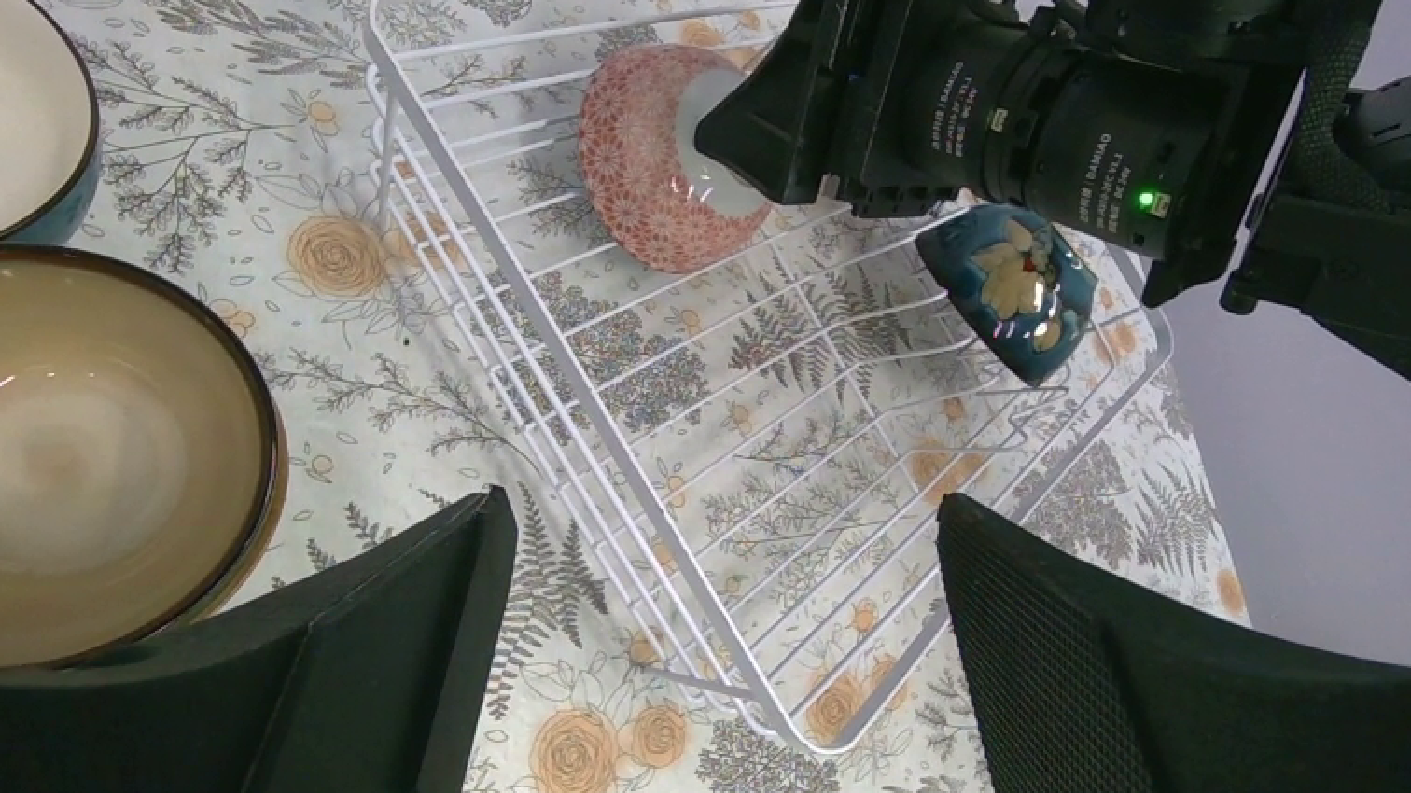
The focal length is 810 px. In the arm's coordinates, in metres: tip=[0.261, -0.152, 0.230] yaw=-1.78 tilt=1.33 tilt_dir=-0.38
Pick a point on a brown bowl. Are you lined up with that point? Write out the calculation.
Brown bowl: at (68, 467)
Where the gripper would land if lowered straight down: (411, 626)
Offset right in the image ≈ -0.119 m
Offset up in the image ≈ 0.039 m
Image right, in the arm's axes = (cos(yaw), sin(yaw)) = (cos(-1.78), sin(-1.78)) = (-0.208, -0.978)
Image up, in the arm's axes = (-sin(yaw), cos(yaw)) = (0.978, -0.208)
Move = offset right × image right + offset up × image up = -0.119 × (-0.208, -0.978) + 0.039 × (0.978, -0.208) = (0.063, 0.108) m
Goal = tip + move = (0.261, -0.152) + (0.063, 0.108) = (0.324, -0.044) m
Distance to move = √(0.063² + 0.108²) = 0.125 m
Lined up (within 0.02 m)? 0.125 ≥ 0.02, so no
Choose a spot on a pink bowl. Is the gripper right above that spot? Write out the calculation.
Pink bowl: at (656, 159)
Where the gripper would land if lowered straight down: (411, 626)
Offset right in the image ≈ 0.059 m
Offset up in the image ≈ 0.205 m
Image right, in the arm's axes = (cos(yaw), sin(yaw)) = (cos(-1.78), sin(-1.78)) = (-0.208, -0.978)
Image up, in the arm's axes = (-sin(yaw), cos(yaw)) = (0.978, -0.208)
Move = offset right × image right + offset up × image up = 0.059 × (-0.208, -0.978) + 0.205 × (0.978, -0.208) = (0.188, -0.100) m
Goal = tip + move = (0.261, -0.152) + (0.188, -0.100) = (0.449, -0.252) m
Distance to move = √(0.188² + (-0.100)²) = 0.213 m
Lined up (within 0.02 m)? 0.213 ≥ 0.02, so no
